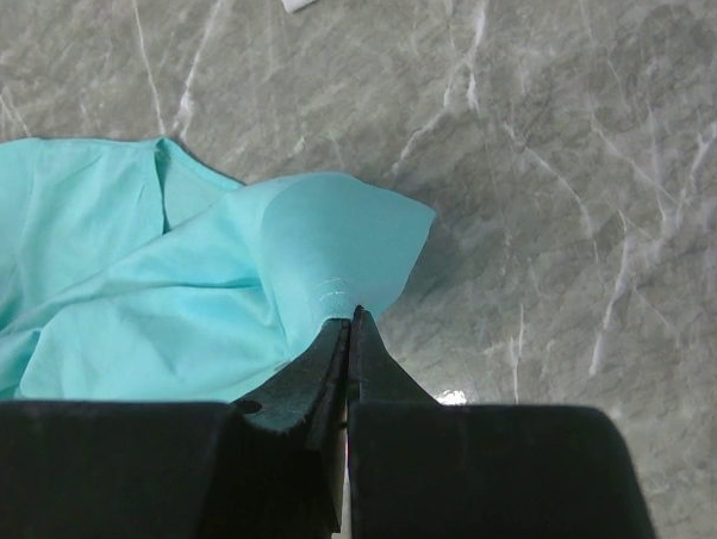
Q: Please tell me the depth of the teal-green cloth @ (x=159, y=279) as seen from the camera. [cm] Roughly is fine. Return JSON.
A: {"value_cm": 34}
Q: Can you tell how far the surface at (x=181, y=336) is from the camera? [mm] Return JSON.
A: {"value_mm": 326}
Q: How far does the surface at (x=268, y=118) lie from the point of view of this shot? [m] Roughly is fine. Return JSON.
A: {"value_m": 0.34}
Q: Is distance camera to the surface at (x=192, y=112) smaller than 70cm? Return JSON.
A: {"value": true}
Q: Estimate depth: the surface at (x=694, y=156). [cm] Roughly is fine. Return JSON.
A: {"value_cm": 25}
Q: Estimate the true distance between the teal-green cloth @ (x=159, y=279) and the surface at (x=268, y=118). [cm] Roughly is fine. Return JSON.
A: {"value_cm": 14}
